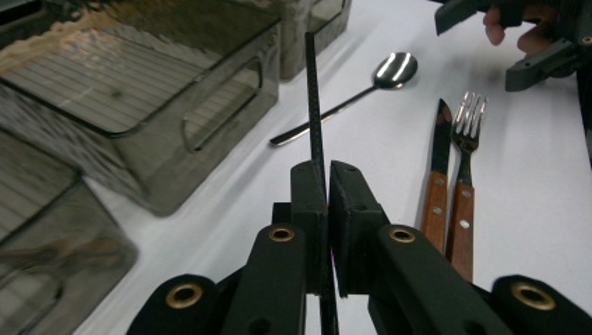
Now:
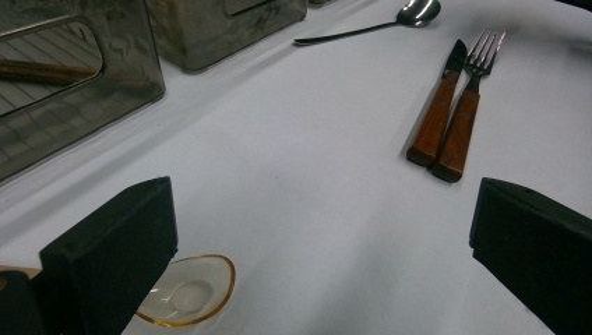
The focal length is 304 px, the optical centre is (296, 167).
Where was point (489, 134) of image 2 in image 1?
[489, 236]
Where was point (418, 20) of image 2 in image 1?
[396, 83]
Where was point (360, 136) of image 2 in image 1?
hidden
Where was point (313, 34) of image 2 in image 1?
[288, 124]
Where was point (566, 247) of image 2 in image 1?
on the gripper
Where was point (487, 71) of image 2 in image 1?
[476, 142]
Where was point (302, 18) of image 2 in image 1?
[275, 102]
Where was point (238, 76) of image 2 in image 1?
[215, 207]
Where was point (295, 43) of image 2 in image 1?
[271, 145]
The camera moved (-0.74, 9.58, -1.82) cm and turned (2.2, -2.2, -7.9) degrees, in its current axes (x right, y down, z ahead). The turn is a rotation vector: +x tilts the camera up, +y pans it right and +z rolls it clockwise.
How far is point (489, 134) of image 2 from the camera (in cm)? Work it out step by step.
In image 1: (489, 236)
Lens distortion: small
With the camera's turn undone = (489, 236) rotated by (-2.2, 2.2, 7.9) degrees = (495, 278)
Shift in y = 278 - 134 = 144 px
Pixels from centre = 278 - 167 = 111 px
Depth = (focal length * move down - pixels from centre * move ahead) / shift = (304 * 9.58 - 111 * (-1.82)) / 144 = (2912.32 - (-202.02)) / 144 = 3114.34 / 144 = 21.6 cm
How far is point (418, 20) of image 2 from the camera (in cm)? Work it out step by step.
In image 1: (396, 83)
Lens distortion: small
With the camera's turn undone = (396, 83) rotated by (-2.2, 2.2, 7.9) degrees = (418, 110)
Shift in y = 110 - 20 = 90 px
Pixels from centre = 110 - 167 = -57 px
Depth = (focal length * move down - pixels from centre * move ahead) / shift = (304 * 9.58 - (-57) * (-1.82)) / 90 = (2912.32 - 103.74) / 90 = 2808.58 / 90 = 31.2 cm
